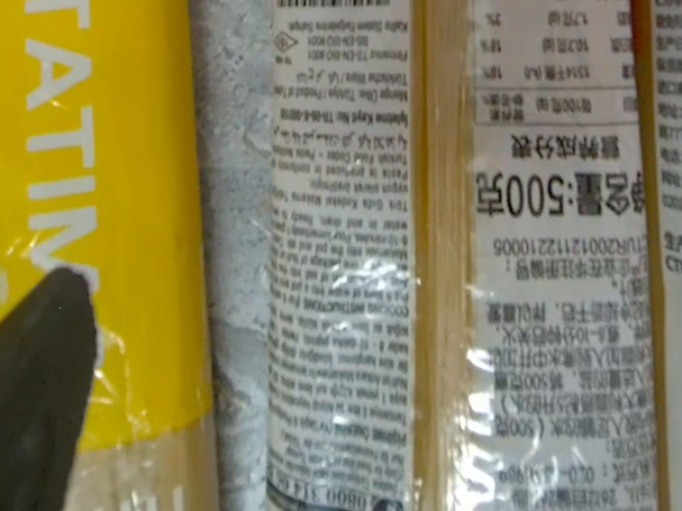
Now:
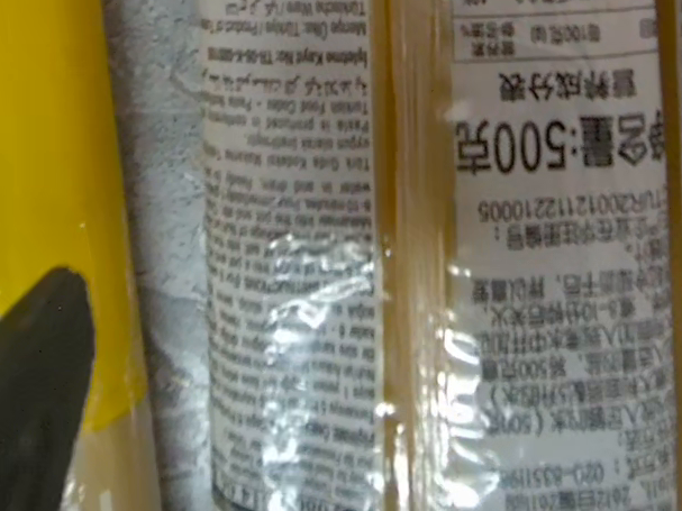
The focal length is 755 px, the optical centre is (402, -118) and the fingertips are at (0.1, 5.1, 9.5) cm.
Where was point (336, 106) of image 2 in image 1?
[382, 157]
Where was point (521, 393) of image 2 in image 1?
[526, 401]
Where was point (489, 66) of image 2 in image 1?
[503, 129]
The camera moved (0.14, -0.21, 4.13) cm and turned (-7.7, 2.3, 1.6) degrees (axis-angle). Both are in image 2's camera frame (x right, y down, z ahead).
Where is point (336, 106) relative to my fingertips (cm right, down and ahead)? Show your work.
In image 1: (382, 157)
Lens distortion: small, but non-square pixels can throw off triangulation
Depth ≈ 13.4 cm
Right of the camera ≈ -1.2 cm
Down from the camera ≈ 3.7 cm
Offset = (right, down, depth) - fingertips = (-1.2, 3.7, 13.4) - (0.1, 5.1, 9.5) = (-1.3, -1.4, 3.9) cm
Would closing now pinch that exact spot? no
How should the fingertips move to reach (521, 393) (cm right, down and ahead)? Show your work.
In image 1: (526, 401)
Lens distortion: small
Corrected for the turn = (526, 401) rotated by (7.7, -2.3, -1.6) degrees = (499, 258)
Shift in y = 258 - 393 = -135 px
Pixels from centre = 258 - (-118) = 376 px
Depth = (focal length * move down - pixels from centre * move ahead) / shift = (755 * (-0.21) - 376 * 4.13) / (-135) = (-158.55 - 1552.88) / (-135) = -1711.43 / (-135) = 12.7 cm
Right of the camera ≈ 2.0 cm
Down from the camera ≈ 8.0 cm
Offset = (right, down, depth) - fingertips = (2.0, 8.0, 12.7) - (0.1, 5.1, 9.5) = (1.9, 2.9, 3.2) cm
Would closing now pinch that exact spot? no
